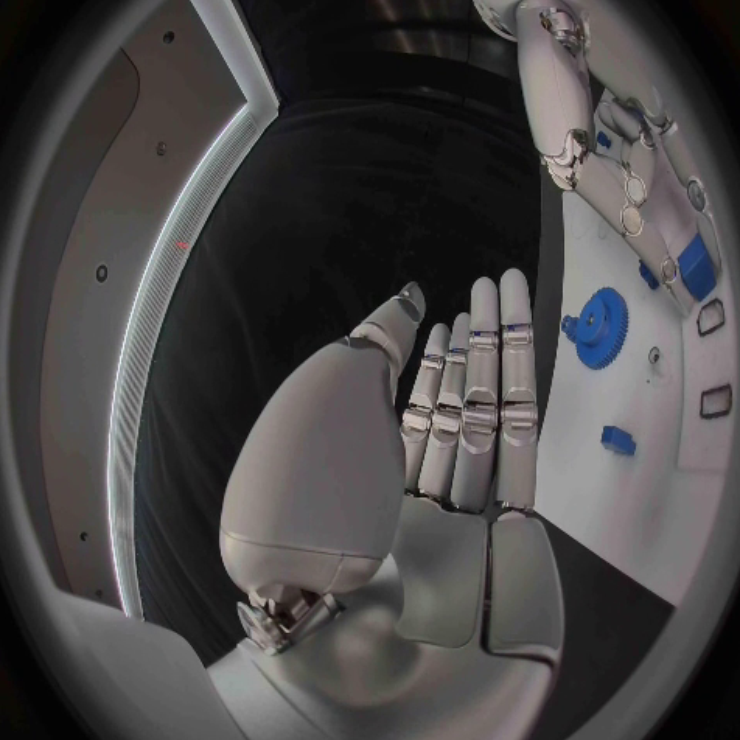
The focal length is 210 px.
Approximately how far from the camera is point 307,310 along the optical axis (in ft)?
2.003

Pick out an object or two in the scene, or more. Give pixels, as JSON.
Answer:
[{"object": "smaller blue block", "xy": [617, 442]}]

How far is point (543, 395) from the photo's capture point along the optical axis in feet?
0.672

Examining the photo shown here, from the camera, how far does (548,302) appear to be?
0.254 metres

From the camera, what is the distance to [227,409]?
62.3cm

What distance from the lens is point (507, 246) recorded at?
52.1 centimetres

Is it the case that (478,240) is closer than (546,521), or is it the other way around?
(546,521)

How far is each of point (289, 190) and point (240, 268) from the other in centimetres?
32.6

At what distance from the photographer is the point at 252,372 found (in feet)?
2.037

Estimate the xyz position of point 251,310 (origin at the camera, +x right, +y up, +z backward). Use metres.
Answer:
(-0.413, 0.166, -0.662)

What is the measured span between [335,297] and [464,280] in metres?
0.373

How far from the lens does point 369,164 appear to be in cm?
65.1

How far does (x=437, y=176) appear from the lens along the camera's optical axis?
0.584 metres

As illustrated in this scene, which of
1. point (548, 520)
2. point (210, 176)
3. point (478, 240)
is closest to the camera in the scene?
point (548, 520)

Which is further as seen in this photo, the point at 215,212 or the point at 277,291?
the point at 215,212

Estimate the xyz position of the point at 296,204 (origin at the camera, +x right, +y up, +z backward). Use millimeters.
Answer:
(-287, 511, -698)

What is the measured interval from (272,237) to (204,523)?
90.9 centimetres

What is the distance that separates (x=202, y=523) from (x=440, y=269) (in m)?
1.091
